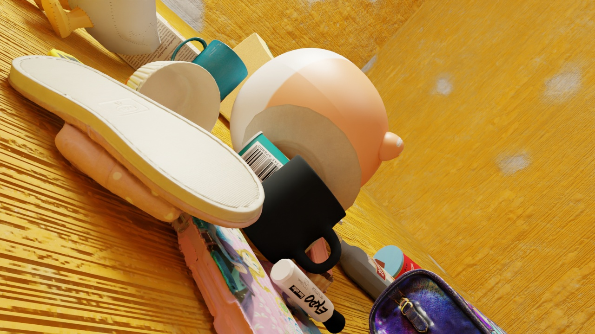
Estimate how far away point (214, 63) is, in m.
0.665
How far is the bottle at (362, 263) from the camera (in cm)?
73.4
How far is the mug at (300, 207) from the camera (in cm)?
45.4
